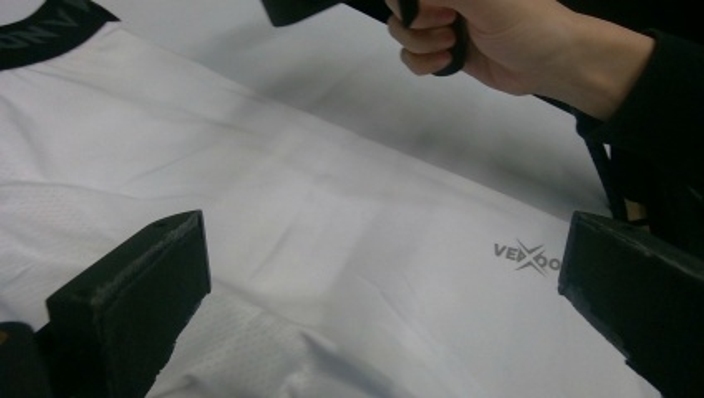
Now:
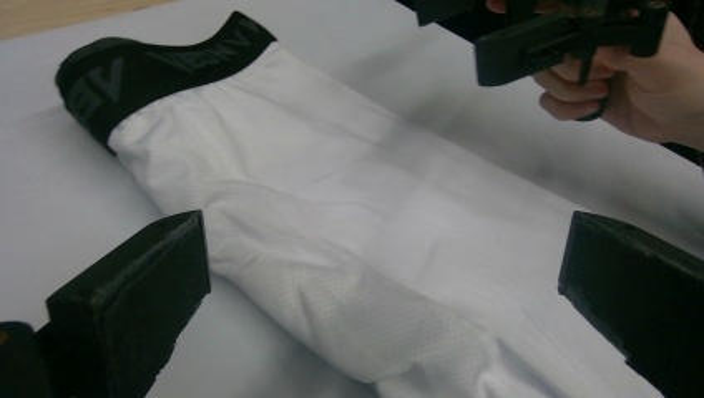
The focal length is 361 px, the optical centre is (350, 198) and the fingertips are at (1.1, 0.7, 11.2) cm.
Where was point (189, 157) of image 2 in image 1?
out of view
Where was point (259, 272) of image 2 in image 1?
[25, 287]
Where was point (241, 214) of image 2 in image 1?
[20, 220]
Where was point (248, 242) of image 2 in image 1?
[24, 253]
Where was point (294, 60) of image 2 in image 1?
[136, 41]
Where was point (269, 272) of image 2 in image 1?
[37, 286]
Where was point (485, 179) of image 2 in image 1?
[351, 154]
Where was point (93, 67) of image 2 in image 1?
out of view
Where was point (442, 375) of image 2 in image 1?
[228, 384]
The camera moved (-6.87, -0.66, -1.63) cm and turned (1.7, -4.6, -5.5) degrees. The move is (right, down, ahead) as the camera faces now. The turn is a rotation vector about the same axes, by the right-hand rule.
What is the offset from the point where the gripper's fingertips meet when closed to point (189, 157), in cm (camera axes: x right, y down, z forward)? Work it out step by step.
In image 1: out of view, so can't triangulate
Depth by eye ≈ 17.5 cm
Right of the camera = (x - centre x) * depth / focal length = (189 - 350) * 17.5 / 361 = -7.8 cm
Down from the camera = (y - centre y) * depth / focal length = (157 - 198) * 17.5 / 361 = -2.0 cm
Offset = (right, down, depth) - fingertips = (-7.8, -2.0, 17.5) - (1.1, 0.7, 11.2) = (-8.9, -2.7, 6.3) cm
Between the fingers? no
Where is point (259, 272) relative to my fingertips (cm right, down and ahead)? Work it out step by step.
In image 1: (25, 287)
Lens distortion: small
With the camera's turn undone = (25, 287) rotated by (-1.7, 4.6, 5.5) degrees = (65, 264)
Shift in x = 65 - 259 = -194 px
Pixels from centre = 65 - 350 = -285 px
Depth = (focal length * move right - pixels from centre * move ahead) / shift = (361 * (-6.87) - (-285) * (-1.63)) / (-194) = (-2480.07 - 464.55) / (-194) = -2944.62 / (-194) = 15.2 cm
Right of the camera = (x - centre x) * depth / focal length = (259 - 350) * 15.2 / 361 = -3.8 cm
Down from the camera = (y - centre y) * depth / focal length = (272 - 198) * 15.2 / 361 = 3.1 cm
Offset = (right, down, depth) - fingertips = (-3.8, 3.1, 15.2) - (1.1, 0.7, 11.2) = (-4.9, 2.4, 4.0) cm
Between the fingers? no
